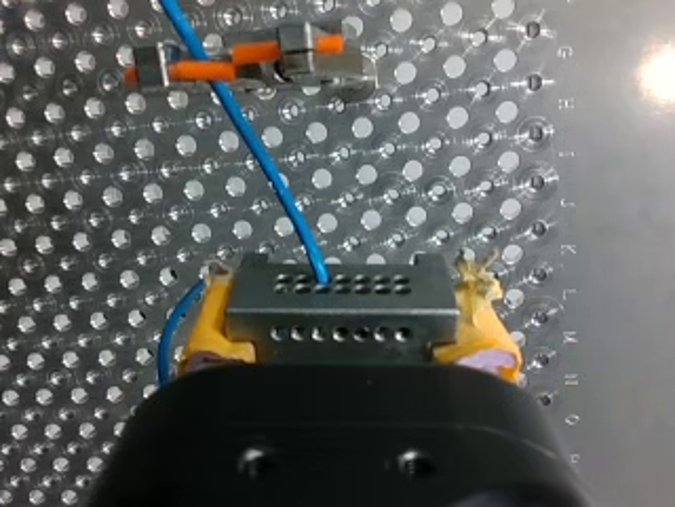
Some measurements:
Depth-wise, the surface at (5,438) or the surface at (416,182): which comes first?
the surface at (416,182)

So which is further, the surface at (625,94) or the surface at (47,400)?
the surface at (47,400)

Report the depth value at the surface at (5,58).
0.32 metres

